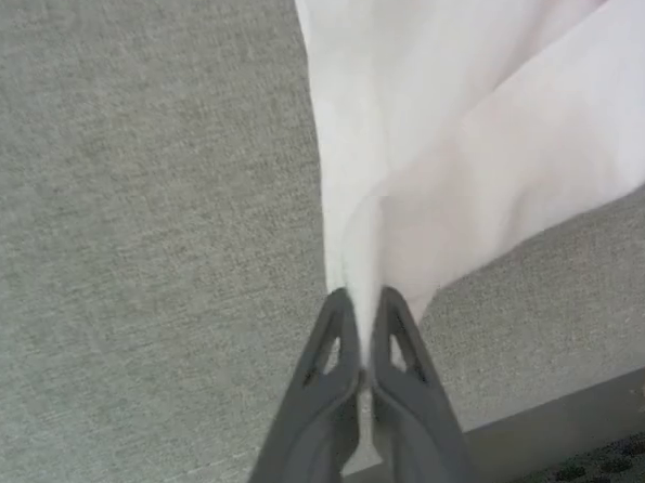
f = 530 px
Q1. Can you estimate how far the spot at x=583, y=30 is from the spot at x=560, y=174? Use cm.
A1. 3.5 centimetres.

Q2. The spot at x=420, y=375: more than 4 centimetres from the lens or not? Write 1 for yes and 0 for no.
A2. 1

Q3. I'd like to know the distance between the spot at x=121, y=72 and the spot at x=420, y=375. Use cm.
A3. 10.5 centimetres.

Q4. Depth to the spot at x=583, y=30, please. Use cm.
A4. 12.1 centimetres.

Q5. Less than 8 centimetres between the lens and the spot at x=35, y=375? Write 1 for yes and 0 for no.
A5. 0

Q6. Quick one: the spot at x=243, y=427 or the spot at x=560, y=174, which is farther out from the camera?
A6. The spot at x=243, y=427.

Q7. camera to the spot at x=121, y=72 distance pls
Use cm.
A7. 13.5 centimetres.

Q8. How far off is the spot at x=256, y=337 from whoever took this picture? Use cm.
A8. 14.5 centimetres.

